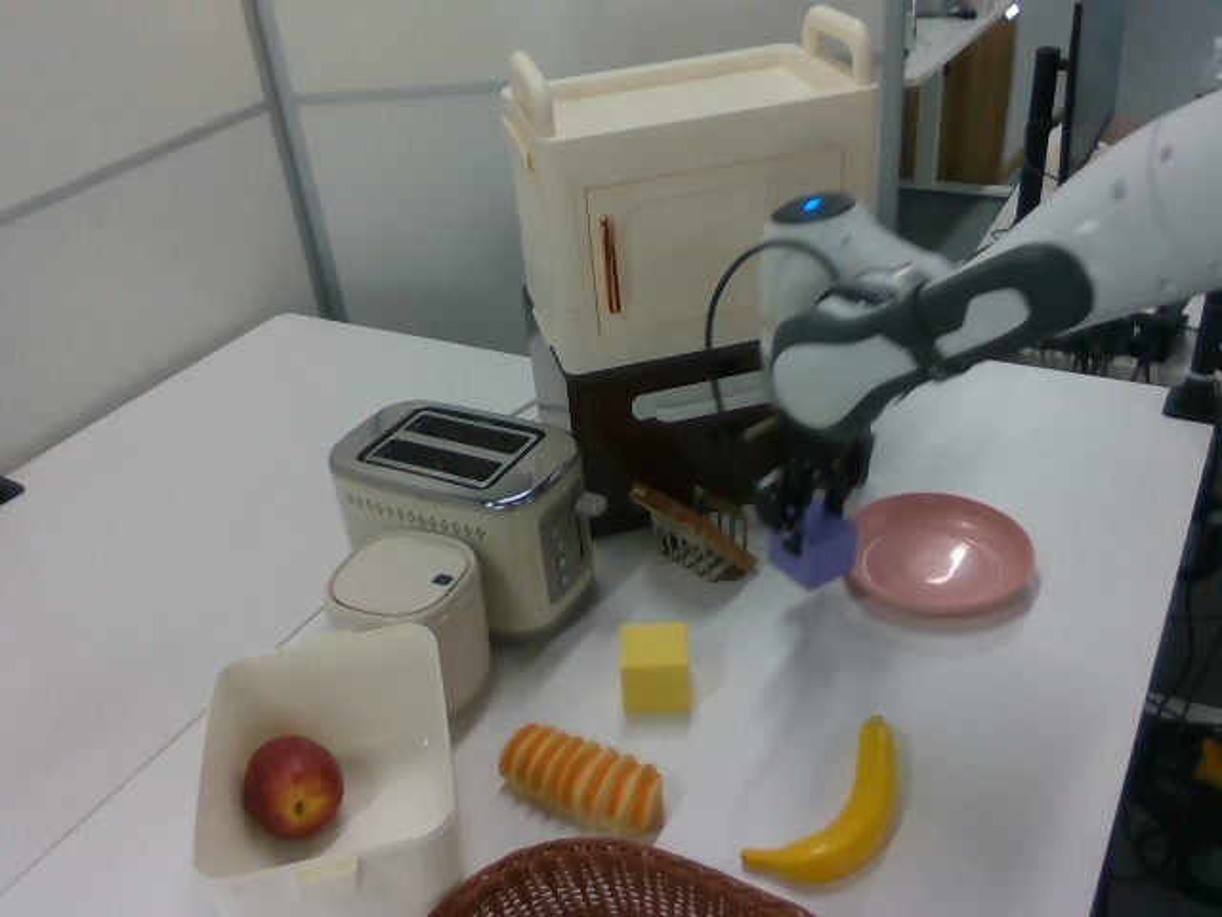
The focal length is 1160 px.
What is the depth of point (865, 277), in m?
0.883
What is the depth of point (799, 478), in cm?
106.1
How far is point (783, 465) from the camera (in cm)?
105.1
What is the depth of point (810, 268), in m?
0.912
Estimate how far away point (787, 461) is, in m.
1.045
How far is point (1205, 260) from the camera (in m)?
0.666
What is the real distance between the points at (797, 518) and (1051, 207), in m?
0.436
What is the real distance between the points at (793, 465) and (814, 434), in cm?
4.4
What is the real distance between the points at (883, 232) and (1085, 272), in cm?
22.6
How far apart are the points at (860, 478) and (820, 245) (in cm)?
29.4
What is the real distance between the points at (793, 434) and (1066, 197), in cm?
36.1
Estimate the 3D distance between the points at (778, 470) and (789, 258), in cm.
22.2
